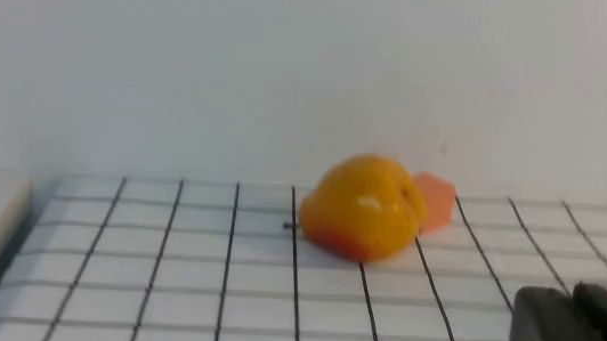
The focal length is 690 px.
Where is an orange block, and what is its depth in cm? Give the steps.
Location: (438, 192)
Opposite edges: (432, 175), (439, 227)
Apparent span = sqrt((439 - 432)^2 + (227 - 175)^2) = 52 px
Real span ≈ 4.3 cm
Distance = focal length * real span / apparent span = 690 * 4.3 / 52 = 57.1 cm
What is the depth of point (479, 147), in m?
0.618
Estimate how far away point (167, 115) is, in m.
0.588
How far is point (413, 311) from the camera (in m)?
0.466
